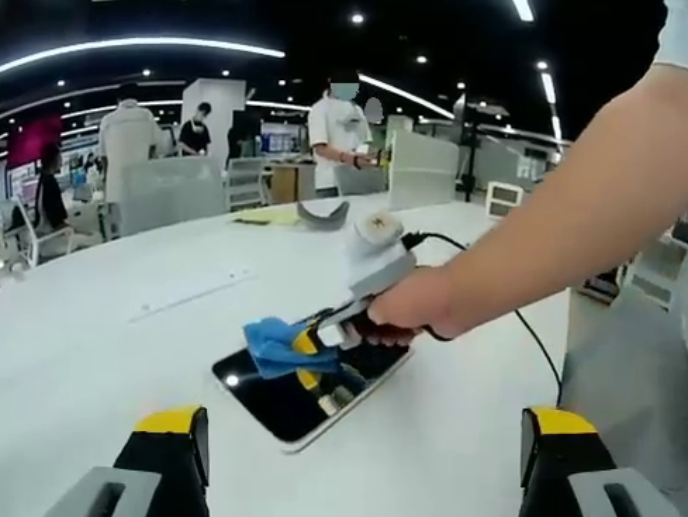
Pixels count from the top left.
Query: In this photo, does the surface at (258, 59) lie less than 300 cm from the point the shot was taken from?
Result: nope
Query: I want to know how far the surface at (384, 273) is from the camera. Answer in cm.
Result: Somewhere near 28.0 cm.
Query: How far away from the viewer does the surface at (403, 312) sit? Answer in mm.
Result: Maybe 270 mm.
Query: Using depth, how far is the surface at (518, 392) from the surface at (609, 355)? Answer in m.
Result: 0.160 m
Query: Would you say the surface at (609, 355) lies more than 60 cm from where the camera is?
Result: nope
